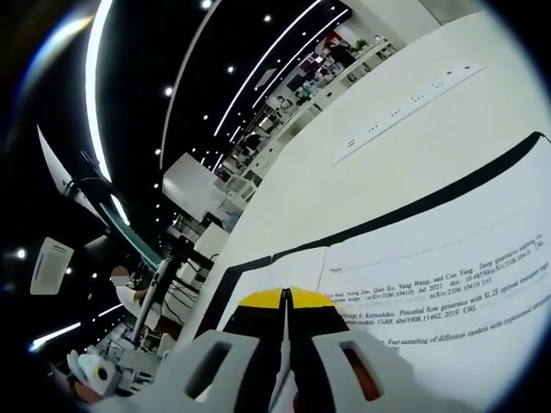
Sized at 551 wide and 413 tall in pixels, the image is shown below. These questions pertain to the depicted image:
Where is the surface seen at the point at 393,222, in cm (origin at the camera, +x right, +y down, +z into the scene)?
(7.8, 0.8, 11.0)

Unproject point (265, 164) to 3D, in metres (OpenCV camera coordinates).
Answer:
(-0.248, -0.691, 2.681)

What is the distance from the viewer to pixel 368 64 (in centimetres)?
282.5

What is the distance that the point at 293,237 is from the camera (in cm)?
22.6

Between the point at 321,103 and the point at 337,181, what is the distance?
2055 mm

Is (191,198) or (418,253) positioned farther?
(191,198)

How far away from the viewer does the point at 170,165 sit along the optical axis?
4.300 m

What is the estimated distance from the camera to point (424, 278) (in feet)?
0.207

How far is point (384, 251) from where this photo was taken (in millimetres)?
95

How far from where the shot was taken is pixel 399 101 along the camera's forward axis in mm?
202

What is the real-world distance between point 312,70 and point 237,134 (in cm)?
306.4

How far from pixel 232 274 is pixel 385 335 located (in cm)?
31.4

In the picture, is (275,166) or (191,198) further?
(191,198)

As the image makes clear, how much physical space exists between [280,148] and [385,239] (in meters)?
2.488

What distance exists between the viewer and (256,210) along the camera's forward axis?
501 mm

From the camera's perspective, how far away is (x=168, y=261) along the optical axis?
394mm

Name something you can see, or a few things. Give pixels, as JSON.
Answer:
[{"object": "printed page", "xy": [448, 285]}]
